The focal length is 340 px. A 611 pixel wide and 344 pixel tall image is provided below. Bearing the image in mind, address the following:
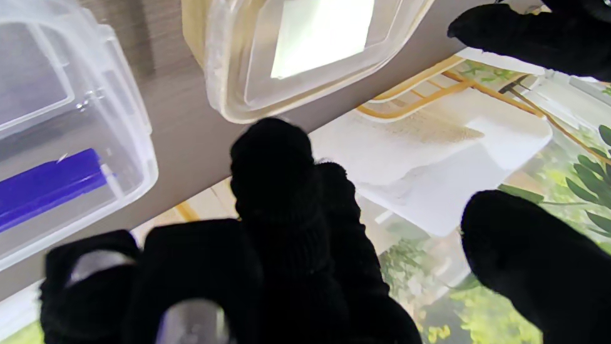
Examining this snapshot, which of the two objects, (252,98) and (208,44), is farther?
(252,98)

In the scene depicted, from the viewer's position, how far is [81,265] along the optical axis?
0.059m

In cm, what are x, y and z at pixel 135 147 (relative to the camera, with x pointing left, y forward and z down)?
(7.7, 14.9, -1.1)

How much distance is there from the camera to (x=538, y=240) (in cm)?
7.2

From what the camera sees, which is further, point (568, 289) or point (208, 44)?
point (208, 44)

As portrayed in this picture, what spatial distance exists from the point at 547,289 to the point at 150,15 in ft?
0.651

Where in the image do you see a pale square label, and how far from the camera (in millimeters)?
[320,24], 188 millimeters

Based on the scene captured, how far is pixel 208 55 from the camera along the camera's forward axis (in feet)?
0.504

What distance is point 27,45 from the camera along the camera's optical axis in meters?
0.146

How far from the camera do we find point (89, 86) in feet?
0.595

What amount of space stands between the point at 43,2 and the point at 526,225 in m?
0.125

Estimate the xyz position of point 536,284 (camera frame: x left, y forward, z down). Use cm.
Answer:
(-4.4, 6.9, 2.2)

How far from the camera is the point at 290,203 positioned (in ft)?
0.216

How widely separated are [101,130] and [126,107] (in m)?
0.085

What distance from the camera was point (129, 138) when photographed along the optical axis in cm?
14.7

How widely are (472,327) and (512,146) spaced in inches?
11.03

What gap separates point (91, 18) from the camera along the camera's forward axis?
94 mm

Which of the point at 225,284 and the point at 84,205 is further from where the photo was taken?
the point at 84,205
